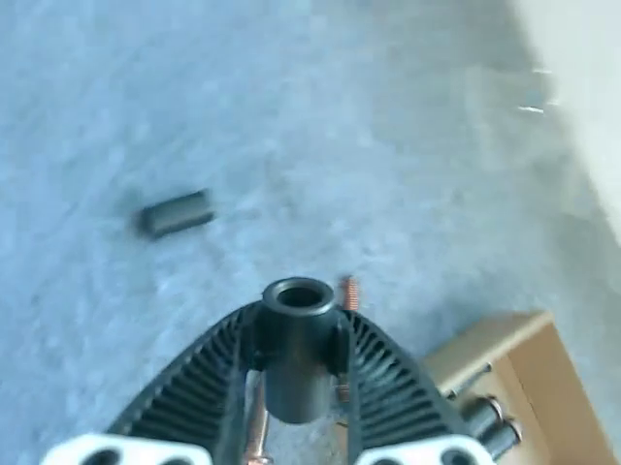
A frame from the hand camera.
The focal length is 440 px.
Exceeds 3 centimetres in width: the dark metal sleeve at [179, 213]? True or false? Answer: False.
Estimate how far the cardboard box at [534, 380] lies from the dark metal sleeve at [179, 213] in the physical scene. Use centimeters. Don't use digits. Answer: Twenty-six centimetres.
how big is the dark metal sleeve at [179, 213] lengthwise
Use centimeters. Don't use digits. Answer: Four centimetres.
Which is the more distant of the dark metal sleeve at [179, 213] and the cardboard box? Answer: The cardboard box.
